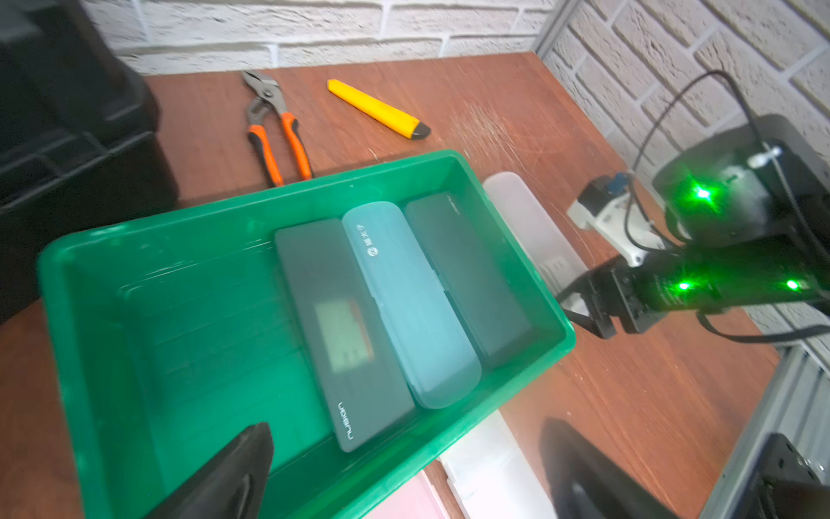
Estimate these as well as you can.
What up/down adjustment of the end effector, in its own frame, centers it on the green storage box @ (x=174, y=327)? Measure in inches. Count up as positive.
-2.6
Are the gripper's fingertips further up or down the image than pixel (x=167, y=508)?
up
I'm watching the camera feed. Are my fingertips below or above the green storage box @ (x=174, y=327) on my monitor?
below
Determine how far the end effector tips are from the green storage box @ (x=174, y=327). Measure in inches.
9.9
